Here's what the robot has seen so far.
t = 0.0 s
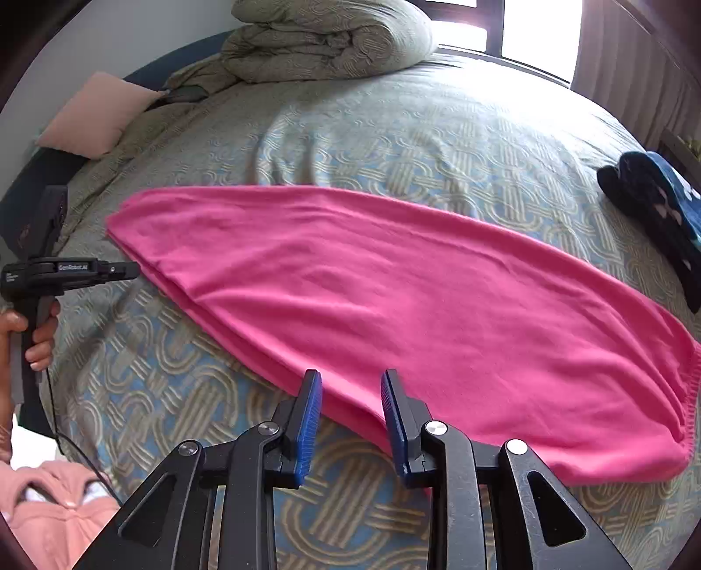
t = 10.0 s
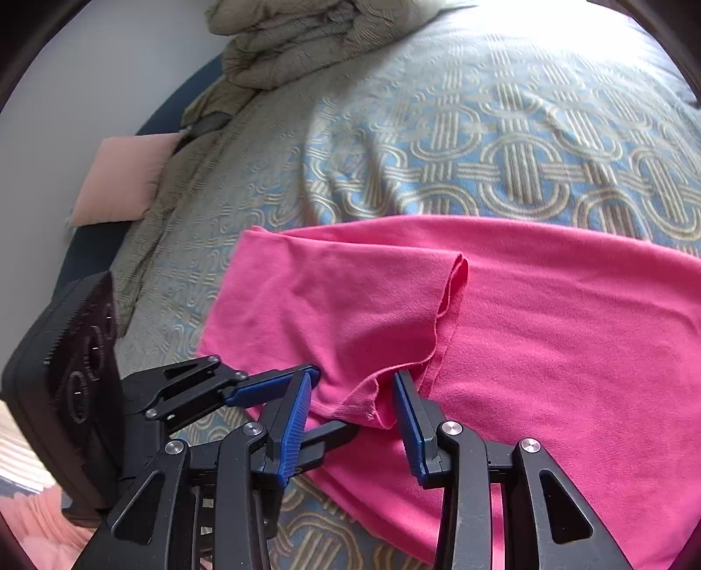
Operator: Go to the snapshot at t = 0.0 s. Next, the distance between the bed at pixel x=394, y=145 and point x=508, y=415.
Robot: approximately 33.6cm
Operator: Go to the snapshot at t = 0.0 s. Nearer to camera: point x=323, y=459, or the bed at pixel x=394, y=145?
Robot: point x=323, y=459
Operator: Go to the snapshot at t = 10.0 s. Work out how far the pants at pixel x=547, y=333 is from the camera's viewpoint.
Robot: approximately 10.4cm
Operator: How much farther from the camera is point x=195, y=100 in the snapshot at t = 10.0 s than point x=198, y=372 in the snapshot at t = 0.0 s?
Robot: 51.2cm
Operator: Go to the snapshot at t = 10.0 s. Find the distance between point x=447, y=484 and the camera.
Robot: approximately 6.5cm
